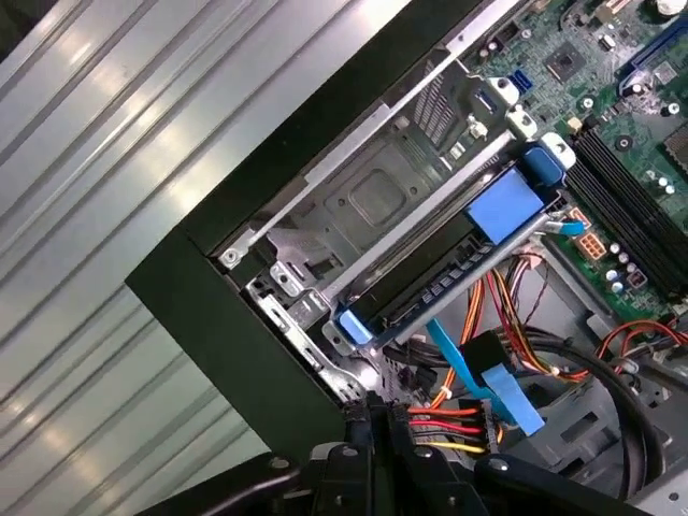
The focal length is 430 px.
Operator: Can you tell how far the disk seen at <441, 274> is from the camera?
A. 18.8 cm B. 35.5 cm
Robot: A
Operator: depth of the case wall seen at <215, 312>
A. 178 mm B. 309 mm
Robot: A
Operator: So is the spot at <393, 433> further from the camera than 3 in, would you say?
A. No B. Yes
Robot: B
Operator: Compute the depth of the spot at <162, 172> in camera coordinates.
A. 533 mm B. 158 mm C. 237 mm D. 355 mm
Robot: D
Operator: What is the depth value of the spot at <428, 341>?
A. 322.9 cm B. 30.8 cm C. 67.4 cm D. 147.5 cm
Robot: B
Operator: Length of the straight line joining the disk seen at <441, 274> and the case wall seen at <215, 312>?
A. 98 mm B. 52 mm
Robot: A
